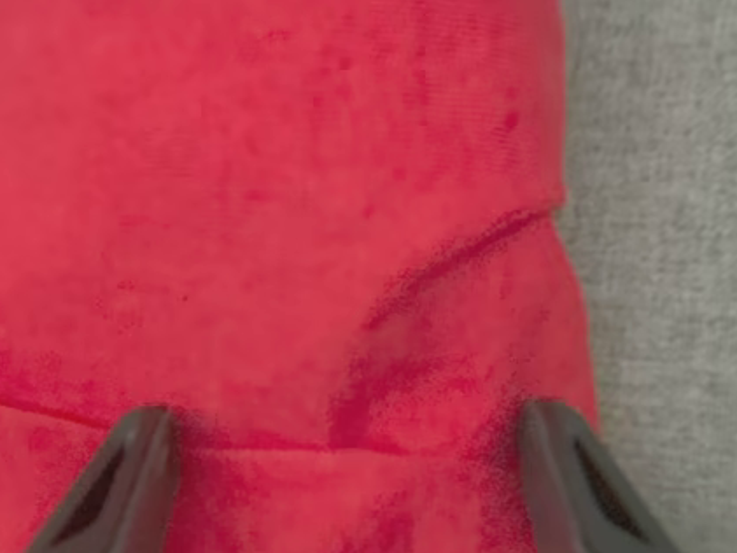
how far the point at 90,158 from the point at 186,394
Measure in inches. 1.3 inches
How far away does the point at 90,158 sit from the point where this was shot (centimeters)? 11.4 centimeters
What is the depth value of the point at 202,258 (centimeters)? 10.9 centimeters
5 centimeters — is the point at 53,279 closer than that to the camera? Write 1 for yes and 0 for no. 0
